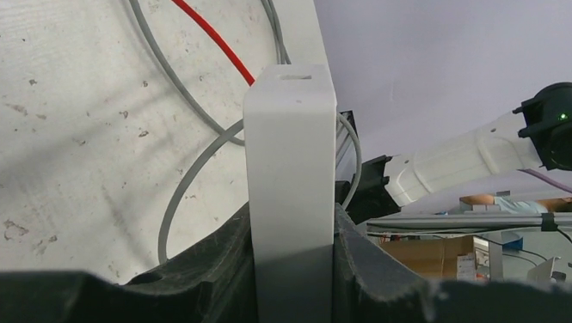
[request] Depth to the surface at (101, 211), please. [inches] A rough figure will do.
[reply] Depth: 11in.
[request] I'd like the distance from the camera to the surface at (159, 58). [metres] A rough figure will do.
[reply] Estimated at 0.34m.
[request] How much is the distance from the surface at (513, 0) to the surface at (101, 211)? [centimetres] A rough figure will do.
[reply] The distance is about 72cm.
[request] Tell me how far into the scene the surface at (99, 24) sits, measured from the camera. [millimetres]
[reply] Looks like 298mm.
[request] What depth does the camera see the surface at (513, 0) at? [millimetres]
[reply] I'd estimate 634mm.
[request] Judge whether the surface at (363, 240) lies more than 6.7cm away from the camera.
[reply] Yes
